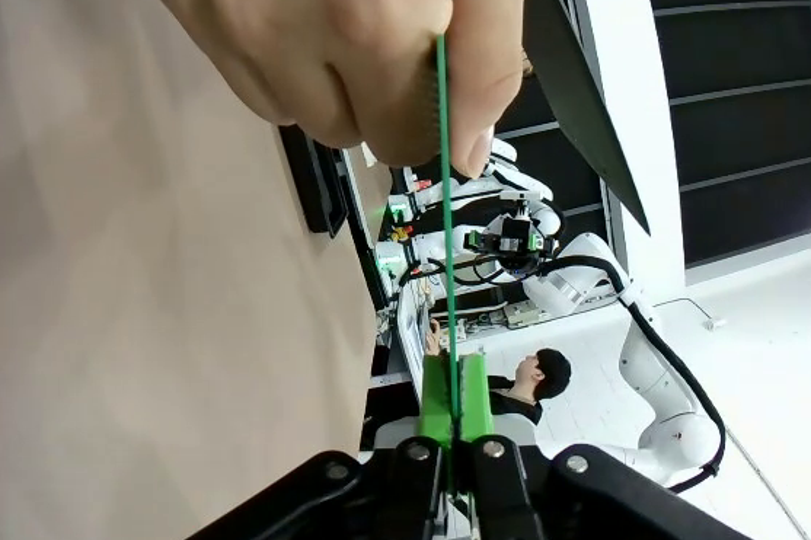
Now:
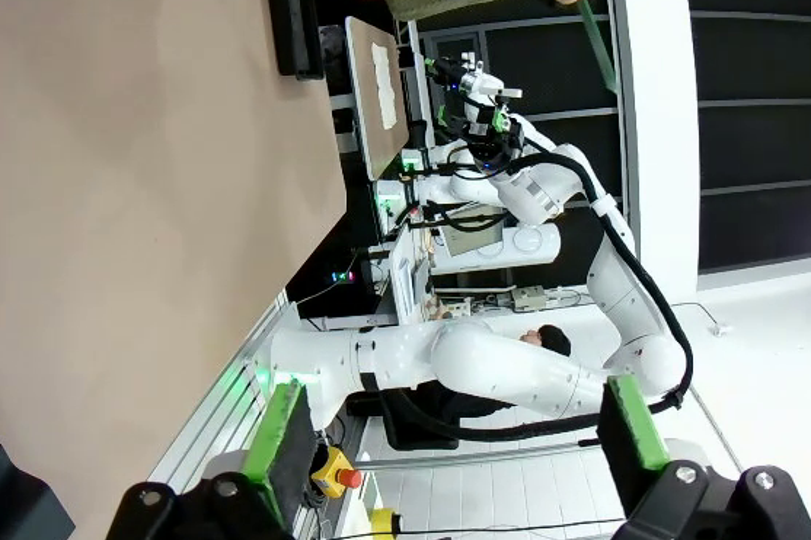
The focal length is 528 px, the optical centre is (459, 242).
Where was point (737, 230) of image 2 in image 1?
[719, 221]
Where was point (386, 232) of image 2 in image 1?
[390, 294]
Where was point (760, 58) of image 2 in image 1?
[726, 50]
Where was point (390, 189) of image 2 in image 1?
[390, 252]
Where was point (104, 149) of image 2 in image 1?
[218, 475]
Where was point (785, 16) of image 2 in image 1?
[747, 5]
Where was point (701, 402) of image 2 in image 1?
hidden
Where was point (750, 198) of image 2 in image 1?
[728, 188]
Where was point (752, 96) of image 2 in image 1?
[721, 88]
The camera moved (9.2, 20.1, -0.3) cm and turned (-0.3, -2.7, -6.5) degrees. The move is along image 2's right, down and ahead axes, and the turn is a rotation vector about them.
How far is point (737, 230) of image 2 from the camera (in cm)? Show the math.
Same point in image 1: (719, 221)
Lens distortion: too large to triangulate
Depth by eye ≈ 501.8 cm
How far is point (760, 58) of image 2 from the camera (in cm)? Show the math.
Same point in image 1: (726, 50)
Lens distortion: too large to triangulate
Depth by eye ≈ 446.8 cm
